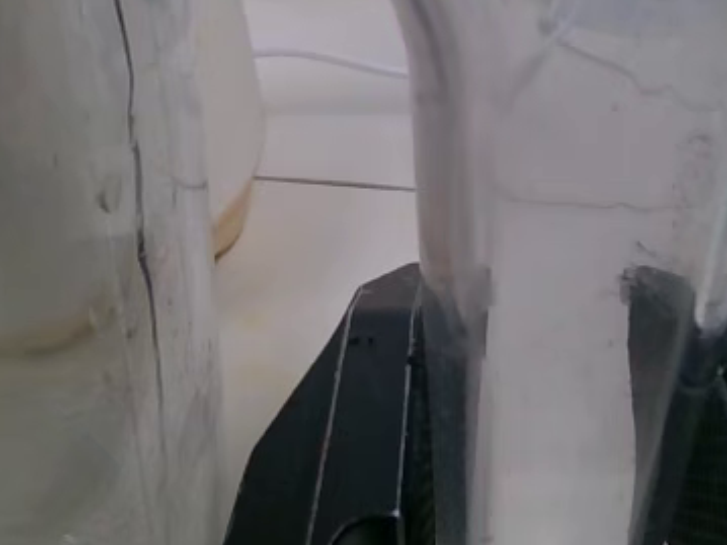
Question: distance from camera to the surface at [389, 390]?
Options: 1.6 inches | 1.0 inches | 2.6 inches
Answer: 2.6 inches

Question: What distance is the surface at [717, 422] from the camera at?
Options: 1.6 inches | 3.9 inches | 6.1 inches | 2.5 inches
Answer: 2.5 inches

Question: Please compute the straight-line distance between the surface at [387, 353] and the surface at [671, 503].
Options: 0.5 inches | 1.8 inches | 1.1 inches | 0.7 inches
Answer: 1.1 inches

